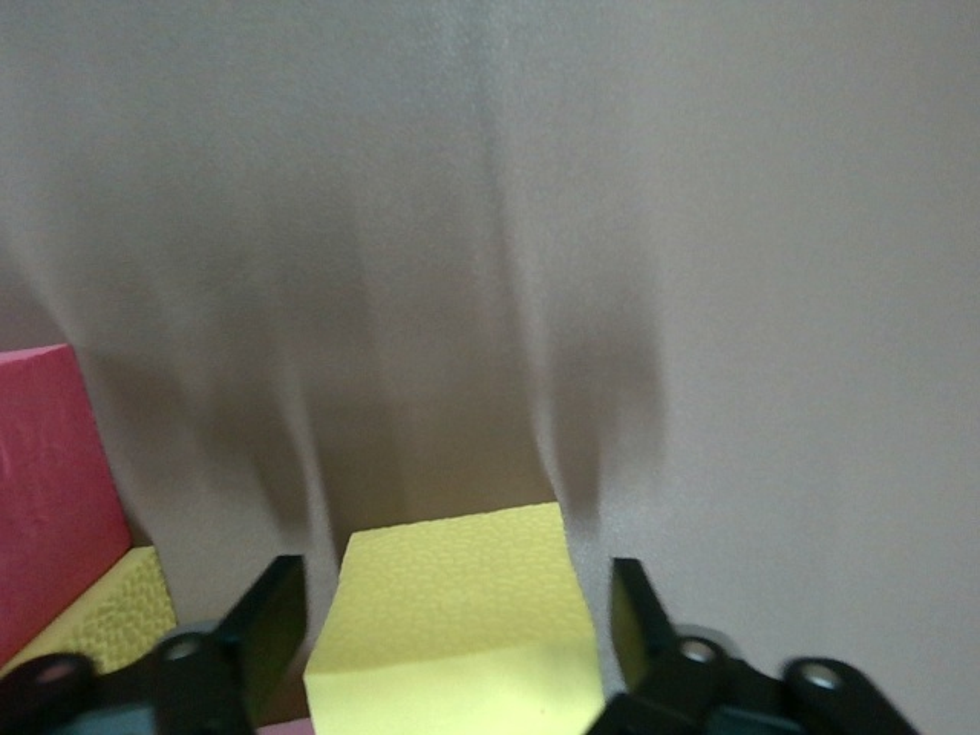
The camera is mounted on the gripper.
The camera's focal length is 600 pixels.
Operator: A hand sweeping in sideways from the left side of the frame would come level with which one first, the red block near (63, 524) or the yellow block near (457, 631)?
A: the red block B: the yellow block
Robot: A
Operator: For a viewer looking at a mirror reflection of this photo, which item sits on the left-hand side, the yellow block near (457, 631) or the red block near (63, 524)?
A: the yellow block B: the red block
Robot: A
